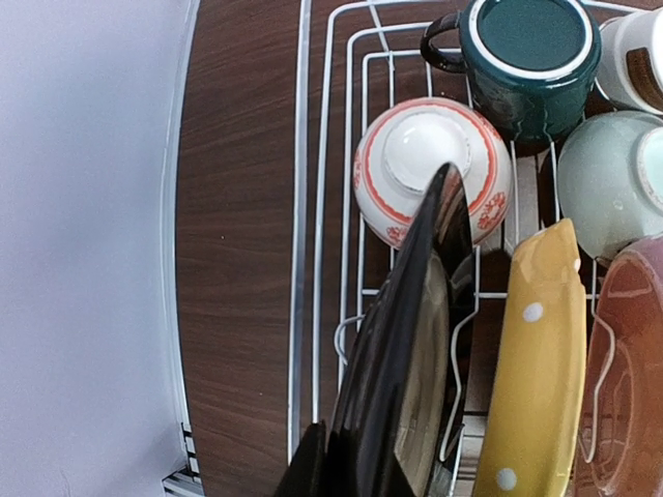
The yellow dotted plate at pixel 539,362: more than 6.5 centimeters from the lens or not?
yes
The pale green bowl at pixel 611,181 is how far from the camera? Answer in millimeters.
158 millimeters
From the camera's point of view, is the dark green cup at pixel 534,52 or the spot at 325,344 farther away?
the spot at 325,344
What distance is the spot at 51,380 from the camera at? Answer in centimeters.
22.9 centimeters
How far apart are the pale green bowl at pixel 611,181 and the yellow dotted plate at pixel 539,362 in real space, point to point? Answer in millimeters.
147 millimeters
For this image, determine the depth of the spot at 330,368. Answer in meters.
0.283 meters
